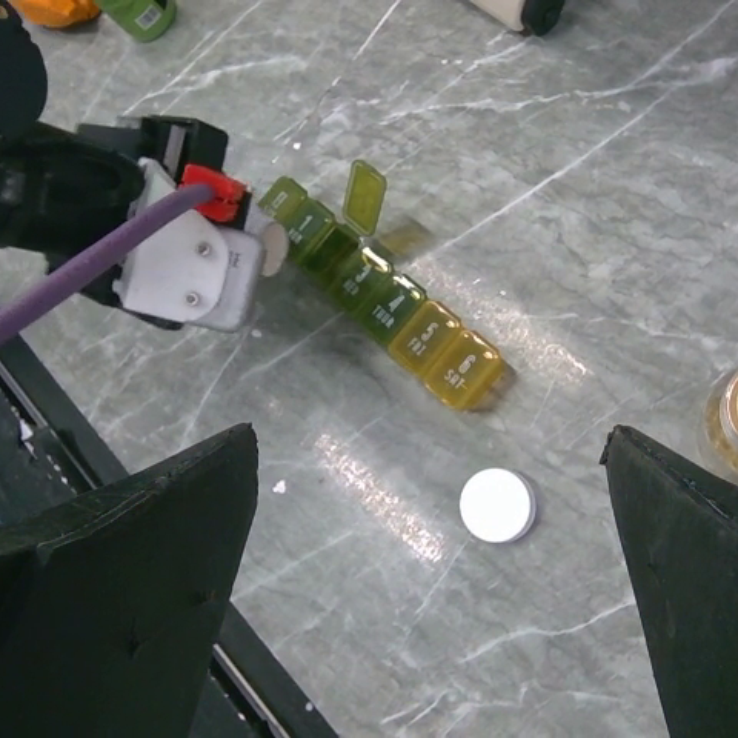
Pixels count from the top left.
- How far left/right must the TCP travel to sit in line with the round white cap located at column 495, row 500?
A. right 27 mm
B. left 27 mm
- A
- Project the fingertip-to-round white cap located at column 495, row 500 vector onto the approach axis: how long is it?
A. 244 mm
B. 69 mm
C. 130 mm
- B
